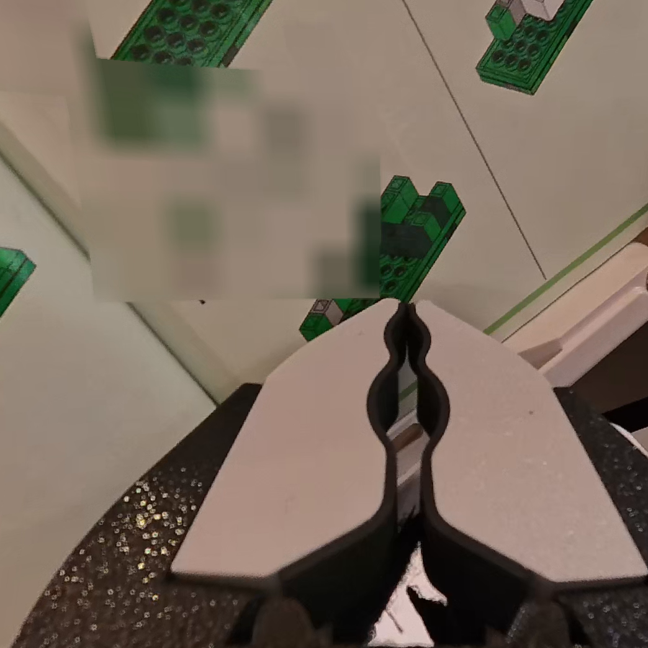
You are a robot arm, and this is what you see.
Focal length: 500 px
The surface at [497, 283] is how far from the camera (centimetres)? 14 cm
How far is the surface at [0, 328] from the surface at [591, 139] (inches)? 6 in
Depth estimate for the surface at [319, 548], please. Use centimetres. 7 cm
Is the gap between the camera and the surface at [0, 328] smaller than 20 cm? yes
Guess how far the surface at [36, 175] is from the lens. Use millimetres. 119 mm
